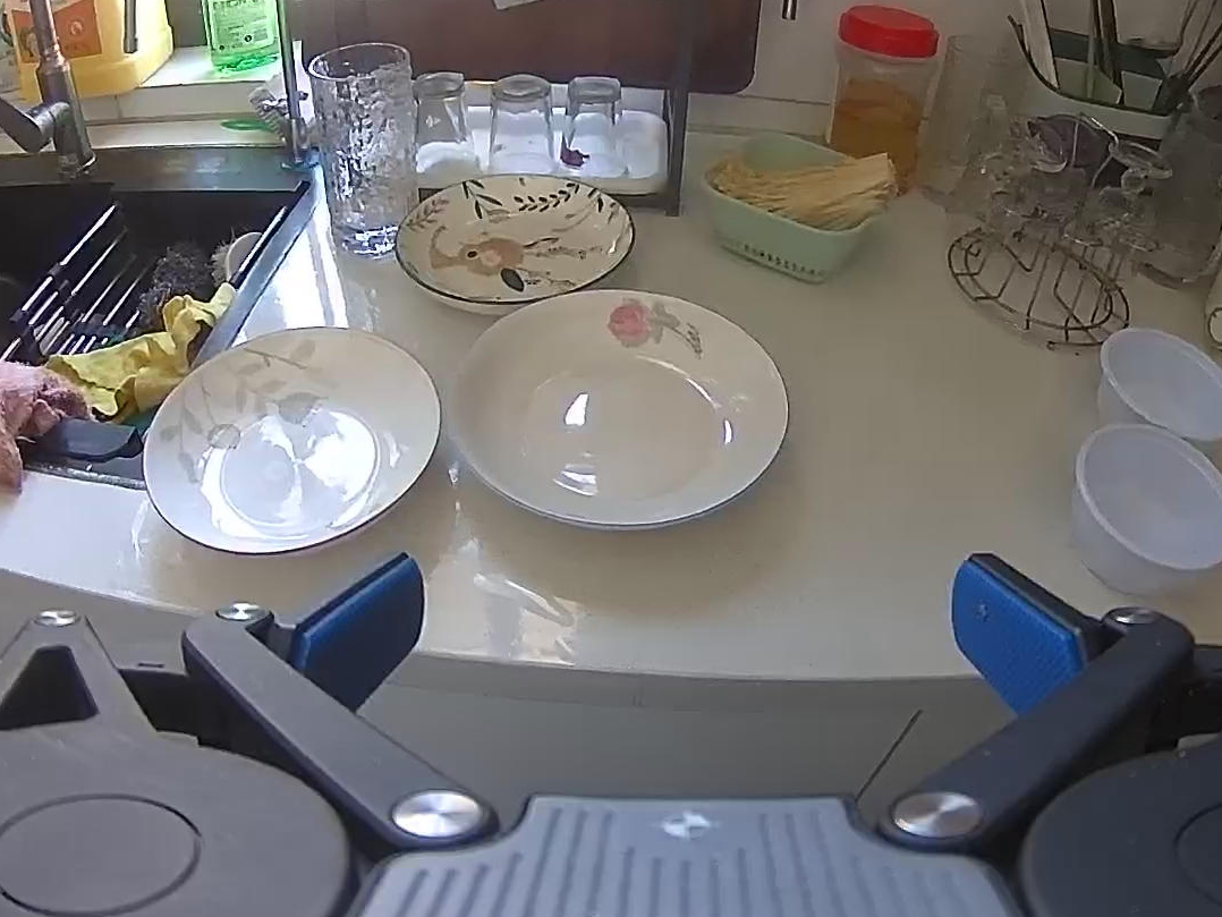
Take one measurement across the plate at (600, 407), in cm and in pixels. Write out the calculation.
Real size ≈ 19.4 cm
Edge pixels: (453, 410), (787, 410)
Size in pixels = 787 - 453 = 334 px
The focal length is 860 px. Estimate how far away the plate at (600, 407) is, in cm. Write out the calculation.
Depth = focal length · real size / size in pixels = 860 · 19.4 / 334 = 50.0 cm
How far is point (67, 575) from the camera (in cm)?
38.4
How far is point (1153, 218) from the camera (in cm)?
64.8
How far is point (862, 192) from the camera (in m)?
0.624
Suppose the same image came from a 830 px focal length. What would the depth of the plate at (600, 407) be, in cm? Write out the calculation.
Depth = focal length · real size / size in pixels = 830 · 19.4 / 334 = 48.2 cm
